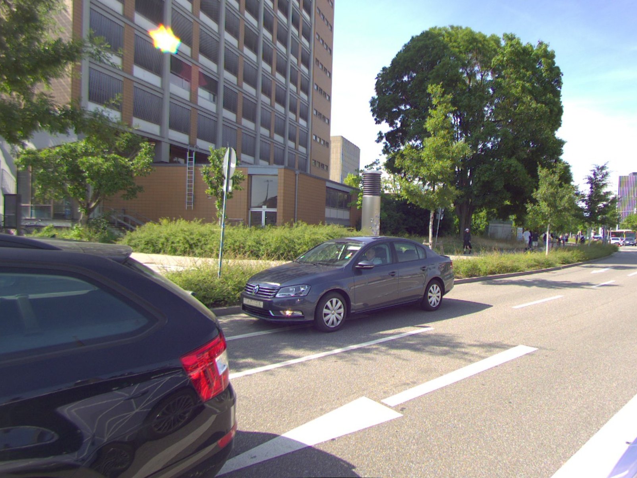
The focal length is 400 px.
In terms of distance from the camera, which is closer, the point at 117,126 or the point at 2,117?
the point at 2,117

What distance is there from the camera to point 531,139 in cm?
3394

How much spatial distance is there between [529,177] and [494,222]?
1907cm

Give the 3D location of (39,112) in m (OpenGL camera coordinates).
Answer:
(-4.00, 1.75, -5.87)

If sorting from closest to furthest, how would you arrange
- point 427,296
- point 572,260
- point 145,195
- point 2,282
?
point 2,282, point 427,296, point 572,260, point 145,195

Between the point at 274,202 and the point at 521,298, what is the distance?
22.1m

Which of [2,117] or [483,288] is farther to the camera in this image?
[483,288]

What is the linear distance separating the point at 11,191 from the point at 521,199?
38.6m

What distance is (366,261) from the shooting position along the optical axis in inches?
258

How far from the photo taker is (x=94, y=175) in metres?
22.2

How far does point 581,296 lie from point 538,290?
1.18 m

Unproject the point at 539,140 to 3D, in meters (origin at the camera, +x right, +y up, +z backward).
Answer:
(17.48, 7.50, -30.26)

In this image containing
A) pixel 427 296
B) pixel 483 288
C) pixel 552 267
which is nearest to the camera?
pixel 427 296

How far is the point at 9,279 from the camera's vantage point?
5.31 feet

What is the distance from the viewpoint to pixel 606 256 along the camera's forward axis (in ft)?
91.4

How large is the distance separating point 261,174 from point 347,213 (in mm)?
11778

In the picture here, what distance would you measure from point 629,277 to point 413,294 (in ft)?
40.9

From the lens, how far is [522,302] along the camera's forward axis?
874cm

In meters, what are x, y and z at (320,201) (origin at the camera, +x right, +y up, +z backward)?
(0.20, 2.70, -29.79)

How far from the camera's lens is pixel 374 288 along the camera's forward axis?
6658 millimetres

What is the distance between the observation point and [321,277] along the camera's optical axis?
6.11 metres

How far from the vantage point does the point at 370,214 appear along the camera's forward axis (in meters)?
19.8

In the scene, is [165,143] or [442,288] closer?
[442,288]
